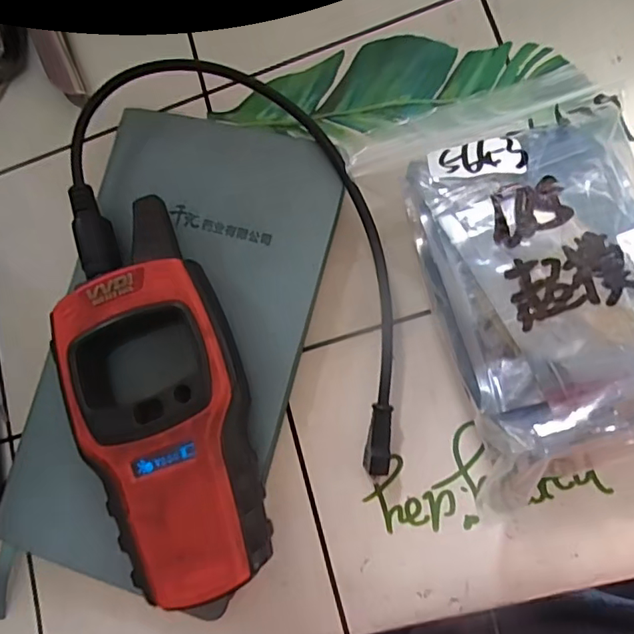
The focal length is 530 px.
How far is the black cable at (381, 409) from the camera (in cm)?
19.3
